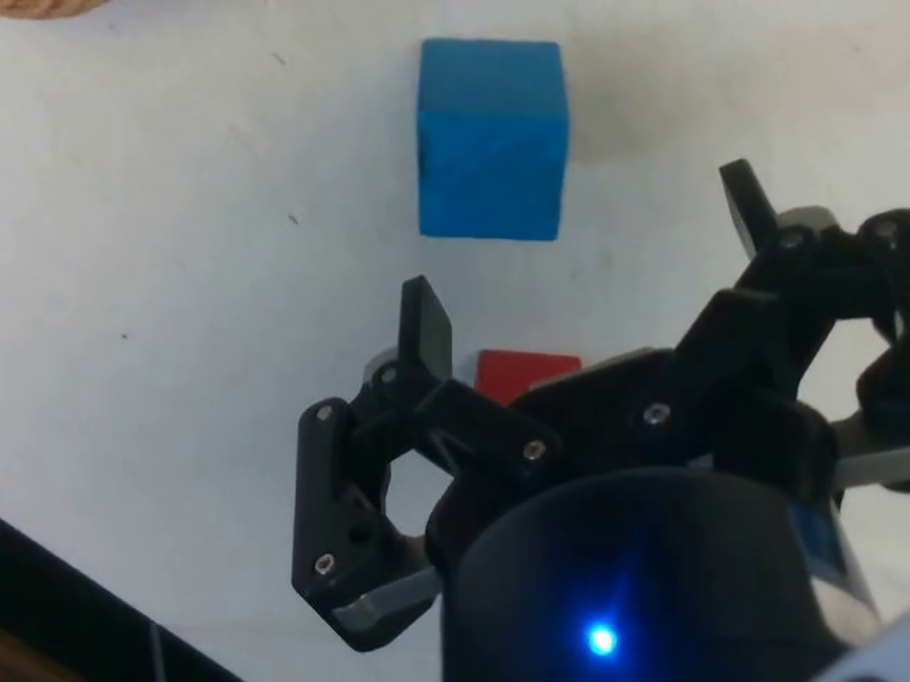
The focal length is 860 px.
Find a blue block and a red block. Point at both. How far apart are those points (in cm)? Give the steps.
Blue block: pixel (491, 95), depth ~ 27.8 cm
Red block: pixel (506, 372), depth ~ 40.4 cm
Offset in the image plane ~ 9.2 cm
Depth offset = 40.4 - 27.8 = 12.6 cm
Distance = sqrt(offset in the image plane**2 + depth offset**2) = sqrt(9.2**2 + 12.6**2) = 15.6 cm
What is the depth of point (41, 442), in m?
0.471
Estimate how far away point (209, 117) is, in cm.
33.0
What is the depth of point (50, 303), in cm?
39.9
